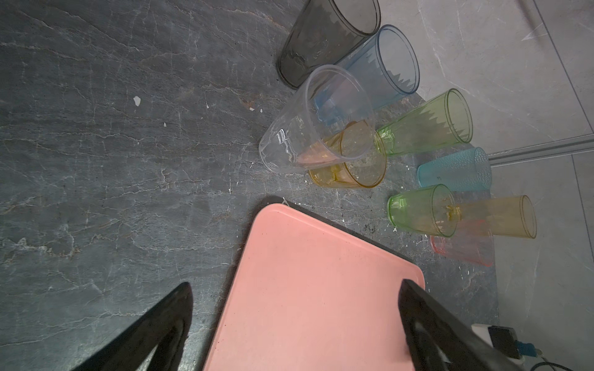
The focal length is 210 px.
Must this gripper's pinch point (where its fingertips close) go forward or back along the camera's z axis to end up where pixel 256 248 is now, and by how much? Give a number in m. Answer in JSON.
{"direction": "forward", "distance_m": 0.170}

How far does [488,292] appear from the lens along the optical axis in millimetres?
584

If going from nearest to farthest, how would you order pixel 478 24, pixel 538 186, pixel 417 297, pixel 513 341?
pixel 417 297, pixel 513 341, pixel 478 24, pixel 538 186

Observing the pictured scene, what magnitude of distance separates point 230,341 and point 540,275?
2.889ft

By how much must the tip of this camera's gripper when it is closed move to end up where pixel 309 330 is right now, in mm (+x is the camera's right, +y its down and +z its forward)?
(18, 147, 192)

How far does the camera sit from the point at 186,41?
26.2 cm

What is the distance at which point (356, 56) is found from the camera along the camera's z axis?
0.863ft

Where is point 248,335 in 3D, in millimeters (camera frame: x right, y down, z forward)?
(-57, 176, 244)

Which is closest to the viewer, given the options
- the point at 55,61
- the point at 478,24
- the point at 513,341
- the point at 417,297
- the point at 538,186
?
the point at 417,297

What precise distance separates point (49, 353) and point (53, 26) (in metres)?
0.274

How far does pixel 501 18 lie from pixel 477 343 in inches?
22.26

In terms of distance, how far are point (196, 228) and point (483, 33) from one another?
0.613 m

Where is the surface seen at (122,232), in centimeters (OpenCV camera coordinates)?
(-17.1, 5.2, 20.4)

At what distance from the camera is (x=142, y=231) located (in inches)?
8.31

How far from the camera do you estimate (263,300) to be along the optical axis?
25.9 centimetres

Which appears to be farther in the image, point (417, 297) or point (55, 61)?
point (55, 61)

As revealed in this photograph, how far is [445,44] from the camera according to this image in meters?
0.451

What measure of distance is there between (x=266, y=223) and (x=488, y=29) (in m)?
0.546

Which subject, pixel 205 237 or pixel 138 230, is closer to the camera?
pixel 138 230

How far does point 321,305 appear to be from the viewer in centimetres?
30.1

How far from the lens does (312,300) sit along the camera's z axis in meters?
0.295

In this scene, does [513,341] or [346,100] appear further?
[513,341]

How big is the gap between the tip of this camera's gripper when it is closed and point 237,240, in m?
0.181

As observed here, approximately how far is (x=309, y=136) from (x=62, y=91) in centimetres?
23.8

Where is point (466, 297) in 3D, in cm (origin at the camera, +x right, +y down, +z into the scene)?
(42.4, 28.5, 52.1)

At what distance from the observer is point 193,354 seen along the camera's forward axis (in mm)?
218

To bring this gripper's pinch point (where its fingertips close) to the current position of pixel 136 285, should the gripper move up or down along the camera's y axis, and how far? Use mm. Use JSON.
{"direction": "down", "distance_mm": 49}
